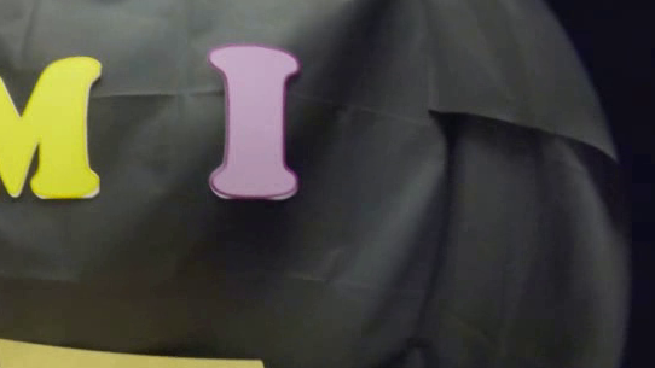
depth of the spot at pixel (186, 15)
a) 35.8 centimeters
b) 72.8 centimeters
b) 72.8 centimeters
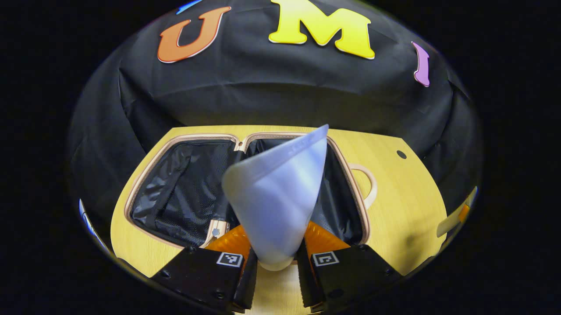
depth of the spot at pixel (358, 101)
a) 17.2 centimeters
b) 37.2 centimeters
b) 37.2 centimeters
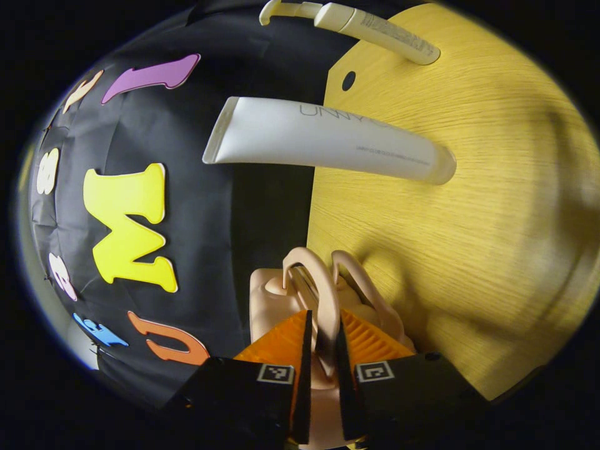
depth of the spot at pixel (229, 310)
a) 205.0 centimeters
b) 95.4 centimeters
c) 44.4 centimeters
c) 44.4 centimeters
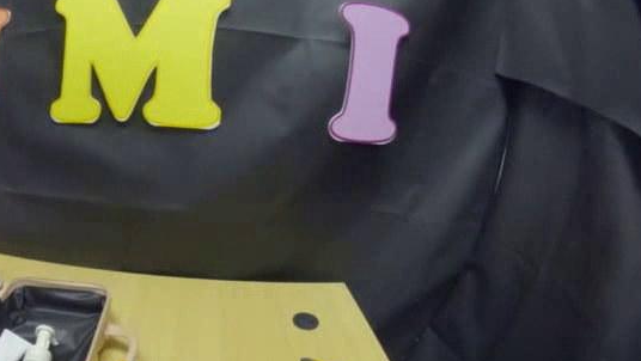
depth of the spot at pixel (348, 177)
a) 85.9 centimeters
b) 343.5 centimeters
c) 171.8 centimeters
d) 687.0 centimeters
a) 85.9 centimeters
